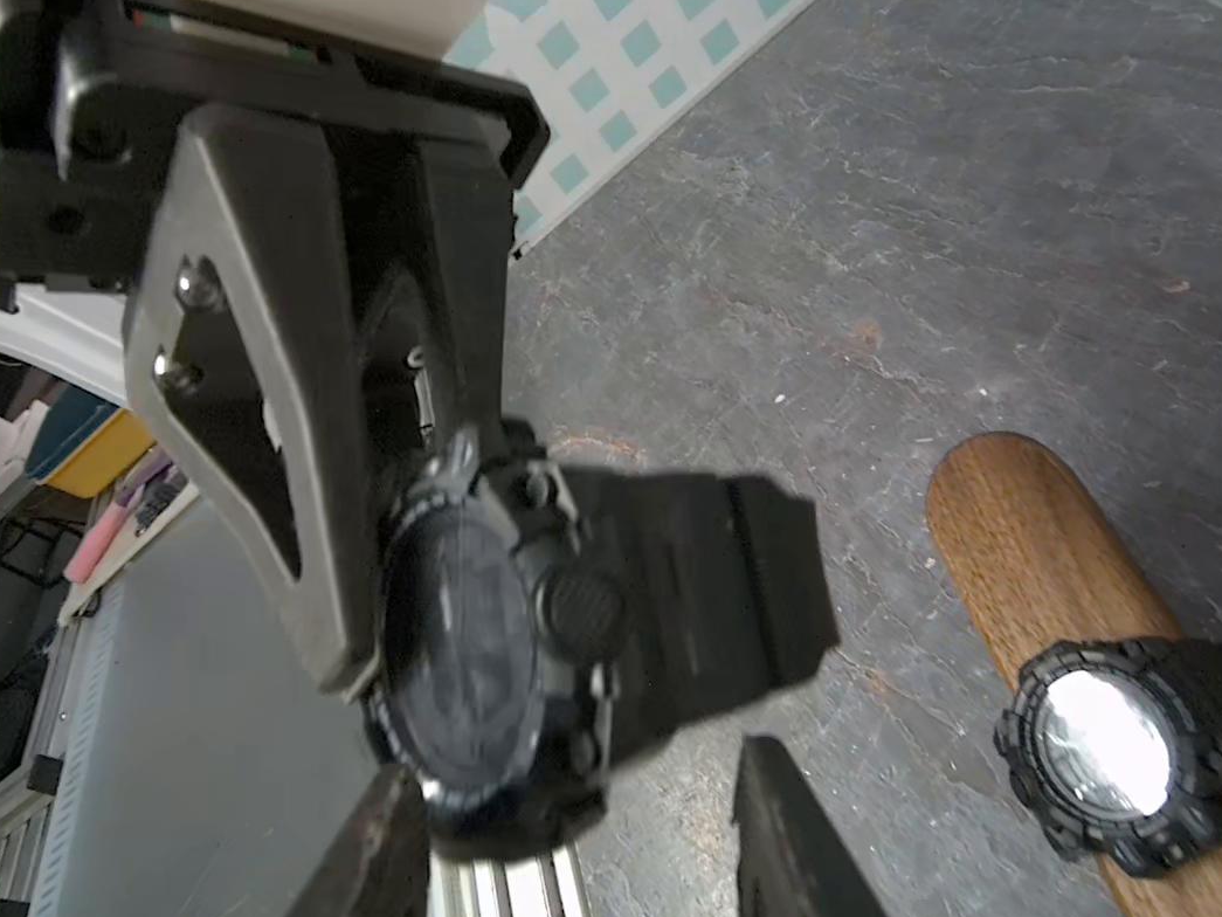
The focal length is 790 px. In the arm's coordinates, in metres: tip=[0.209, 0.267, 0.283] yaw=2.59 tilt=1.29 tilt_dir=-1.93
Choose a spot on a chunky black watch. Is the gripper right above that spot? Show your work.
Chunky black watch: pixel (1139, 728)
Going straight down, the gripper lands at: (569, 825)
Error right in the image ≈ 0.067 m
Error up in the image ≈ 0.054 m
Image right, in the arm's axes = (cos(yaw), sin(yaw)) = (cos(2.59), sin(2.59)) = (-0.852, 0.524)
Image up, in the arm's axes = (-sin(yaw), cos(yaw)) = (-0.524, -0.852)
Move = error right × image right + error up × image up = 0.067 × (-0.852, 0.524) + 0.054 × (-0.524, -0.852) = (-0.085, -0.011) m
Goal = tip + move = (0.209, 0.267) + (-0.085, -0.011) = (0.124, 0.256) m
Length of the move = √((-0.085)² + (-0.011)²) = 0.086 m
Lined up (within 0.02 m)? 0.086 ≥ 0.02, so no
